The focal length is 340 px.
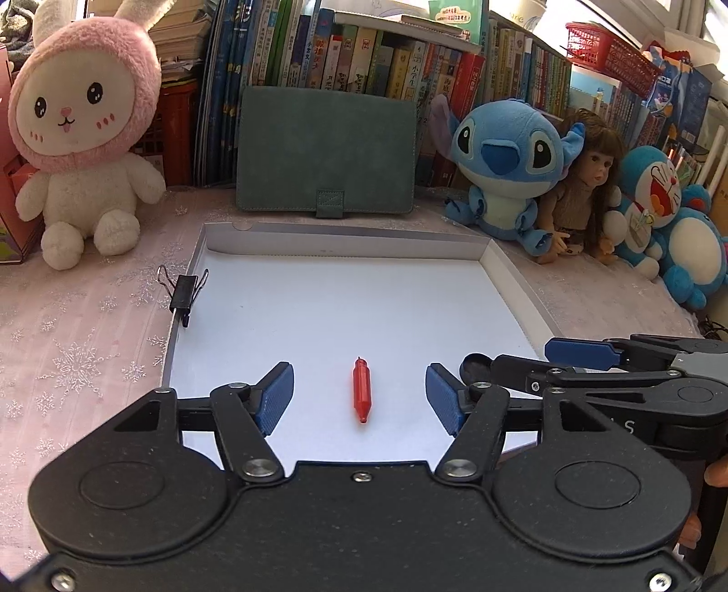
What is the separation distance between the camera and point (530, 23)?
42.5cm

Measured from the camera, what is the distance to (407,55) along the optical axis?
38.1 centimetres

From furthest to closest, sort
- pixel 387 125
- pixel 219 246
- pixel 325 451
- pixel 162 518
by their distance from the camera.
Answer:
pixel 387 125, pixel 219 246, pixel 325 451, pixel 162 518

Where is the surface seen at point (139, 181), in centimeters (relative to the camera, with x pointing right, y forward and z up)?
(-22.5, 27.9, 10.7)

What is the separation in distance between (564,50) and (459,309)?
547 millimetres

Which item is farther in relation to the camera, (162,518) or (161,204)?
(161,204)

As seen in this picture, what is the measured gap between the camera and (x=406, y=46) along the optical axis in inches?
14.59

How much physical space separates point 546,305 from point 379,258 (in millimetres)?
199

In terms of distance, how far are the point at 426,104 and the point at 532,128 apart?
0.530ft

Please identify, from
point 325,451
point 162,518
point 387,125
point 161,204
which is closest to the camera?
point 162,518

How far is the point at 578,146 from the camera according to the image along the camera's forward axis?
1.166ft

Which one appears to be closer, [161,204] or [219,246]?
[219,246]

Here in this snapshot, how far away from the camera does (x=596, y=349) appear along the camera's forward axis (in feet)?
0.587

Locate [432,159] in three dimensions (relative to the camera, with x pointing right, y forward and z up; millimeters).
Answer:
(104, 471, 189)

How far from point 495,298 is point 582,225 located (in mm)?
272

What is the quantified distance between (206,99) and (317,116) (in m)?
0.140

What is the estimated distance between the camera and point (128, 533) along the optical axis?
0.111 ft

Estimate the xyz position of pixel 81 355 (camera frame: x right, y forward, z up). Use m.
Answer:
(-0.205, 0.181, -0.050)

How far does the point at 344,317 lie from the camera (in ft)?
0.884

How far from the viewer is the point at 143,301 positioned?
0.767 ft

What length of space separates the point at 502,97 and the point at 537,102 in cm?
8.2

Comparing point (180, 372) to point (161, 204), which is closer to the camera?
point (180, 372)

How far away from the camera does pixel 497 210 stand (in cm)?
40.7
